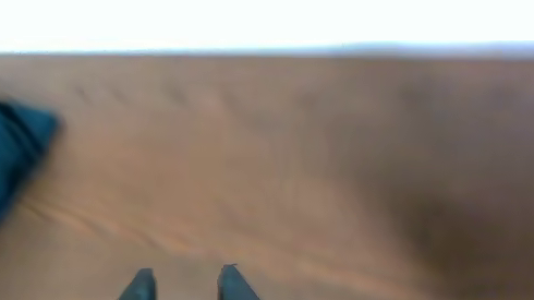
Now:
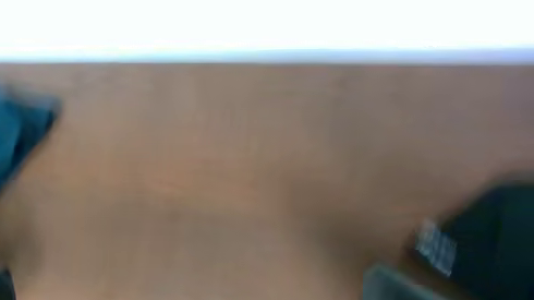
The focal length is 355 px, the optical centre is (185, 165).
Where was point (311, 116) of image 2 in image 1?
[369, 139]
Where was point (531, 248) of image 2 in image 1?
out of view
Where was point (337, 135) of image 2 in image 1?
[406, 170]
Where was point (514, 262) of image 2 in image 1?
out of view
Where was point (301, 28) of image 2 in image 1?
[357, 17]
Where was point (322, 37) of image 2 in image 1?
[385, 27]
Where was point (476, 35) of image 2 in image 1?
out of view
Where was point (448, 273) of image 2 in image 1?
out of view
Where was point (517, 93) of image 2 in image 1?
out of view
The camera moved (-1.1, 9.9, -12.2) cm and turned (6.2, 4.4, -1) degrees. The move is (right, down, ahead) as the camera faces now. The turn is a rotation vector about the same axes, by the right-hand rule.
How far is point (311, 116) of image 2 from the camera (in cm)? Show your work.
In image 1: (369, 139)
Lens distortion: small
With the camera's turn undone = (369, 139) rotated by (-6.2, -4.4, 1) degrees = (335, 181)
Shift in y = 181 − 116 = 65 px
Pixels from centre = 181 − 165 = 16 px
Depth = (focal length × move down − pixels from centre × move ahead) ÷ shift = (355 × 9.9 − 16 × (-12.2)) ÷ 65 = (3514.5 − (-195.2)) ÷ 65 = 3709.7 ÷ 65 = 57.1 cm
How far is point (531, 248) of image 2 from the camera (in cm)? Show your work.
In image 1: out of view, so can't triangulate
Estimated depth ≈ 38.4 cm
